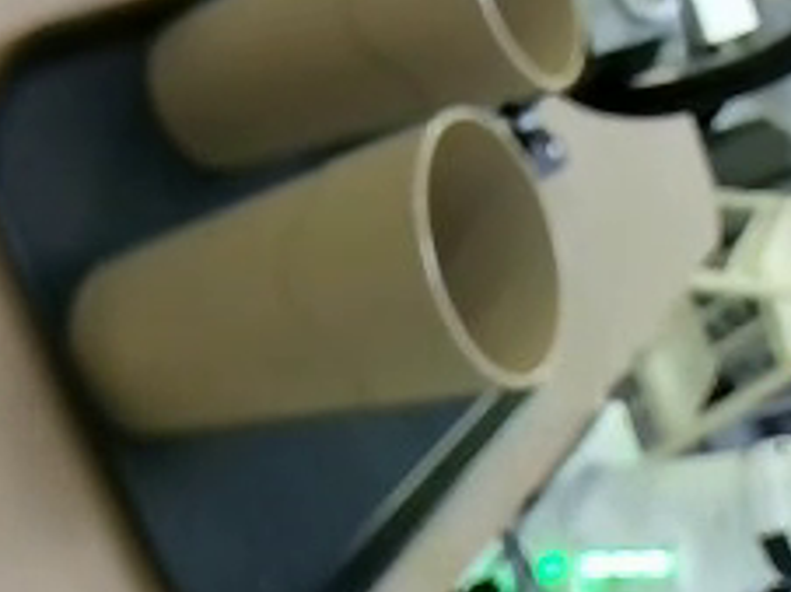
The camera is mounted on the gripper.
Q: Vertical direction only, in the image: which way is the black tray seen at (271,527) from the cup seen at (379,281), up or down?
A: down
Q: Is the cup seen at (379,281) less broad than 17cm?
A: yes
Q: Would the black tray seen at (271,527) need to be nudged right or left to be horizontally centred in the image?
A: right
